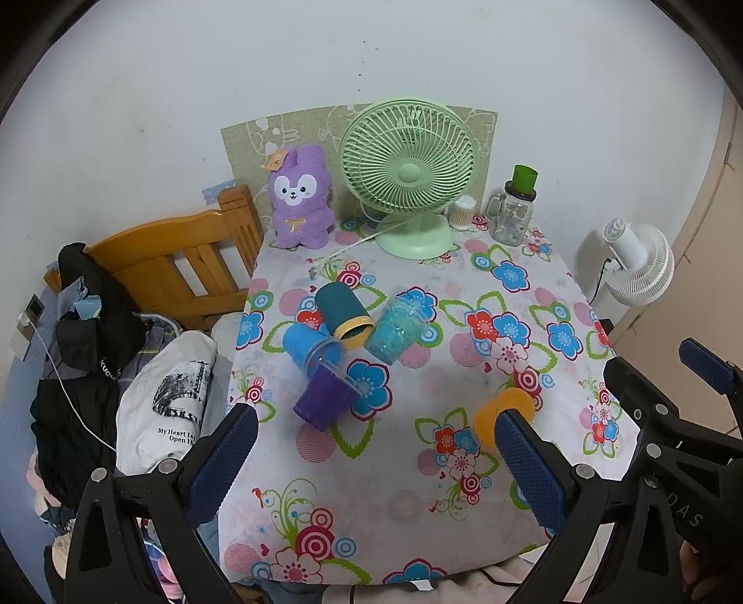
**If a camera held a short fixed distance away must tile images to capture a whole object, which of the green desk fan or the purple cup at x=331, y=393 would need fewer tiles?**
The purple cup

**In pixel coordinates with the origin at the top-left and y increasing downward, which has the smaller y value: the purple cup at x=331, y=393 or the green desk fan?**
The green desk fan

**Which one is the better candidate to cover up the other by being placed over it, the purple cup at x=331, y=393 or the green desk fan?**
The green desk fan

